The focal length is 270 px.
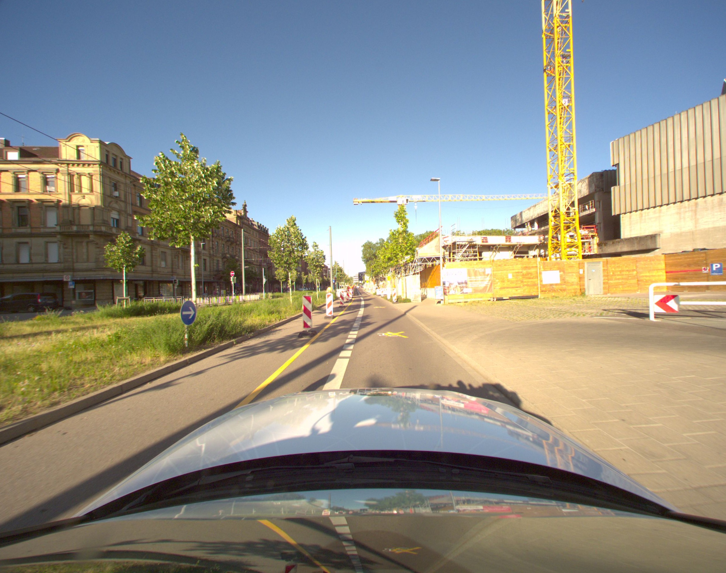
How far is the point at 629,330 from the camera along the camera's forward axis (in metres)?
6.54

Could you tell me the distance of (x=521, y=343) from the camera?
242 inches

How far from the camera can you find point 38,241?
30.4 m

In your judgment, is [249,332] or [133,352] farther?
[249,332]

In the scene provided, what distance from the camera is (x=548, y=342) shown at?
5958 millimetres

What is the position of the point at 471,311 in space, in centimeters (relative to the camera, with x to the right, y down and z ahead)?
(504, 128, 1328)

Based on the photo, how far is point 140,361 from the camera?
17.7ft

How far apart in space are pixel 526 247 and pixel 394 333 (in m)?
36.3

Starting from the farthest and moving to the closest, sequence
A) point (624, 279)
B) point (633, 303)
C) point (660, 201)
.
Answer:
point (660, 201), point (624, 279), point (633, 303)

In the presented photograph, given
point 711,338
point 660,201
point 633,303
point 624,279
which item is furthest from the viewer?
point 660,201

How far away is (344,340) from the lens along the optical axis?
24.6 feet

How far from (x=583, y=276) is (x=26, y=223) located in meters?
55.0

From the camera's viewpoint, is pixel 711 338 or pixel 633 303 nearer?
pixel 711 338

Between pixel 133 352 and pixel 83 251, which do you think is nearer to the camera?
pixel 133 352

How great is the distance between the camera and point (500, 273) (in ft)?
59.5

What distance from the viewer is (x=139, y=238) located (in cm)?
3624

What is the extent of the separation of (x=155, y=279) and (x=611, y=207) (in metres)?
62.2

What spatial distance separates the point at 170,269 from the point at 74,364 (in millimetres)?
45751

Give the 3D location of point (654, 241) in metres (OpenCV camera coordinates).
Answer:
(30.29, -4.57, 28.75)

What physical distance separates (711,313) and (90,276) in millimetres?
47945

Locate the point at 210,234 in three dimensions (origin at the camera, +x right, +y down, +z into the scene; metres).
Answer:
(-4.73, -1.50, 8.14)

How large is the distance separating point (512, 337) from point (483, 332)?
106 cm

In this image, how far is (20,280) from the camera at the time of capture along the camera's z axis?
2852 centimetres
